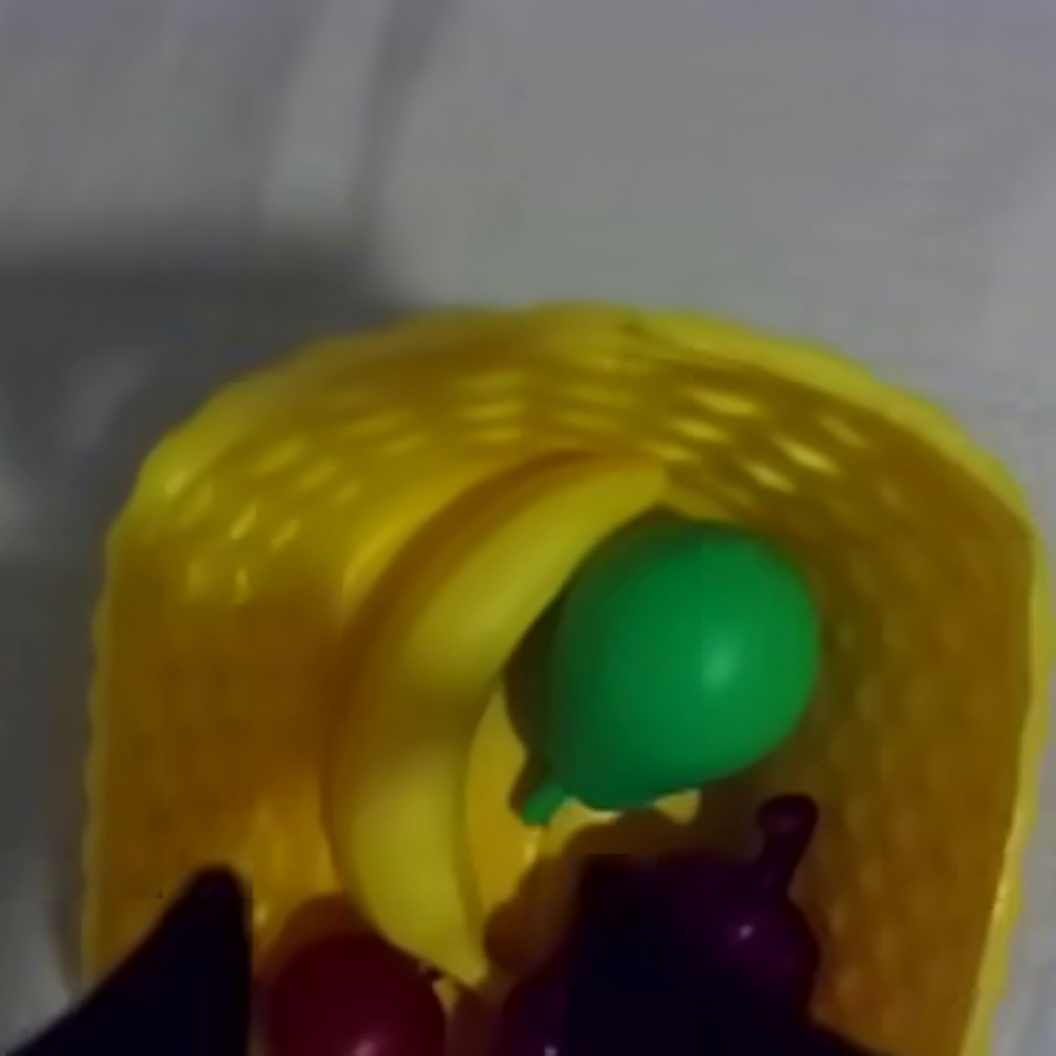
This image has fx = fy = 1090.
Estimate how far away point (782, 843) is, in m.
0.262
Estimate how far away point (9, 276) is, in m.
0.310
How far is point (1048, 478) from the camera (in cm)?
29.1
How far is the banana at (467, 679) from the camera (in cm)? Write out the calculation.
Actual size ≈ 13.1 cm
Edge pixels: (378, 928), (546, 460)
Apparent size = √((546 − 378)² + (928 − 460)²) = 497 px
Distance from the camera = focal length × actual size ÷ apparent size = 1090 × 13.1 ÷ 497 = 28.7 cm
